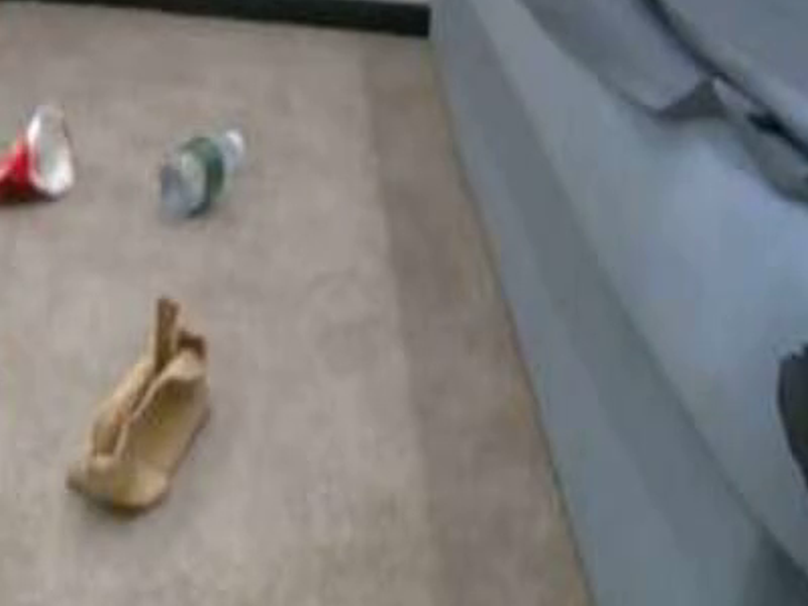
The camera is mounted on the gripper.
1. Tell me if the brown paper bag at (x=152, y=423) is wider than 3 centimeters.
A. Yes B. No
A
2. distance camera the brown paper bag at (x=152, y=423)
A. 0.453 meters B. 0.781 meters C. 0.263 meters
B
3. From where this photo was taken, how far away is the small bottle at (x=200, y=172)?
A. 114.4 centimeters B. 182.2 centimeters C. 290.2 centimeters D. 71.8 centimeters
A
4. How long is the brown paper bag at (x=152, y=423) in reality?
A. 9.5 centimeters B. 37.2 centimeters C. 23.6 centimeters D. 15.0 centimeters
D
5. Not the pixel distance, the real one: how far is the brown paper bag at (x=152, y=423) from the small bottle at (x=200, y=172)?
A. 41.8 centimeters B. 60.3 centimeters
A
